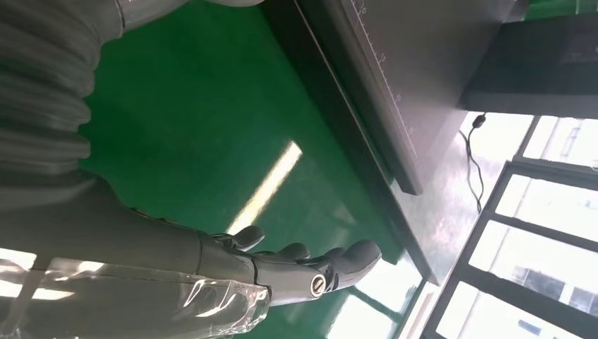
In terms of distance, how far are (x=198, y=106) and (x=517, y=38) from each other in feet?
1.182

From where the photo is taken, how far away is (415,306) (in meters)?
0.580

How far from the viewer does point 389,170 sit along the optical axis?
34.5 centimetres

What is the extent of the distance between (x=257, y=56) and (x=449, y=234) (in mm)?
404

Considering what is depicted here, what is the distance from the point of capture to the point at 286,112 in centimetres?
30.6

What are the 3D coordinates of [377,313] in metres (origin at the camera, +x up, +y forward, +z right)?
(-0.227, 0.499, 0.124)

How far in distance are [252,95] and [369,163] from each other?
5.83 inches

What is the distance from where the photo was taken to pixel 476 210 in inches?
21.41

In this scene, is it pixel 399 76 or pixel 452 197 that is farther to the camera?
pixel 452 197

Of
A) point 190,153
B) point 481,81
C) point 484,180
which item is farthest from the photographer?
point 484,180

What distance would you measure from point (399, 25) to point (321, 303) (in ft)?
1.084

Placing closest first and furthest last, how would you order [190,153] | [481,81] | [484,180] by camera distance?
[190,153] < [481,81] < [484,180]

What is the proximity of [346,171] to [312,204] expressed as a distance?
5.9 cm

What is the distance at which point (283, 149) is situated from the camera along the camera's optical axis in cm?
31.4

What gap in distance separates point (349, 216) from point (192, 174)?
0.699 feet

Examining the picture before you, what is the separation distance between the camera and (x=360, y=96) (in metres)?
0.270

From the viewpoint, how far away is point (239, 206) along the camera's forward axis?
29.7cm

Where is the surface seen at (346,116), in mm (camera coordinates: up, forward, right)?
(51, 304, 46)

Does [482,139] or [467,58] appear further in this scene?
[482,139]

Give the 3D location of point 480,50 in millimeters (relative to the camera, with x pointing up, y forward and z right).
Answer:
(136, 359, 208)

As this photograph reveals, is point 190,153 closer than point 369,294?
Yes

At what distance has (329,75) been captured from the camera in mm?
270

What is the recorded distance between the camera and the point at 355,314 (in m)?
0.462
